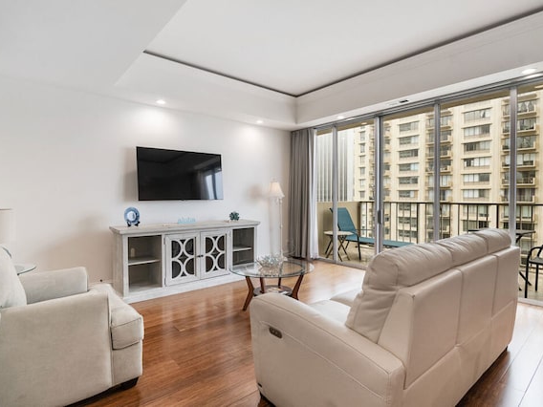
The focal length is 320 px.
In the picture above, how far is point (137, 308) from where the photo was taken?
336cm

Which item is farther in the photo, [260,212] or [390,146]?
[260,212]

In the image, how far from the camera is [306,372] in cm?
140

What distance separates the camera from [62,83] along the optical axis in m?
3.45

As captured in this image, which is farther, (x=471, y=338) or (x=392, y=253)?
(x=471, y=338)

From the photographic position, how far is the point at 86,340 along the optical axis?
177cm

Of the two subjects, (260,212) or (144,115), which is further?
(260,212)

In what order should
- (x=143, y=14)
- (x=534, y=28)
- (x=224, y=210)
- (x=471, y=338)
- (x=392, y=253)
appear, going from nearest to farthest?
(x=392, y=253) → (x=471, y=338) → (x=143, y=14) → (x=534, y=28) → (x=224, y=210)

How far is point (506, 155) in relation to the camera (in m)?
3.38

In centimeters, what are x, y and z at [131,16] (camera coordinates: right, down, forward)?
(-93, -125, 215)

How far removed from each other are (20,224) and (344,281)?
149 inches

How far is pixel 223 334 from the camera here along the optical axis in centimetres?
264

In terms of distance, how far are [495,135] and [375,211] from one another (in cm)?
175

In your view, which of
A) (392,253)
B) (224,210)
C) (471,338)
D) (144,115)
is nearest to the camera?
(392,253)

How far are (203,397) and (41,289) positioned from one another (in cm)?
135

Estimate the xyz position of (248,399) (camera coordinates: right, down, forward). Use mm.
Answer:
(-130, 1114, 1796)

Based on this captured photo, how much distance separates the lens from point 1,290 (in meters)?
1.58

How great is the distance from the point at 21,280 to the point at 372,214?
4.14 m

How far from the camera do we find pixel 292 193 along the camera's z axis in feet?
18.9

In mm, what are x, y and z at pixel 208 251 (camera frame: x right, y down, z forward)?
(-806, 626, 4129)

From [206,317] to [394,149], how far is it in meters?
3.34

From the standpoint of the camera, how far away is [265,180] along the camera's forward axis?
545cm

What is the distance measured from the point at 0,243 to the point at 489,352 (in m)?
3.53
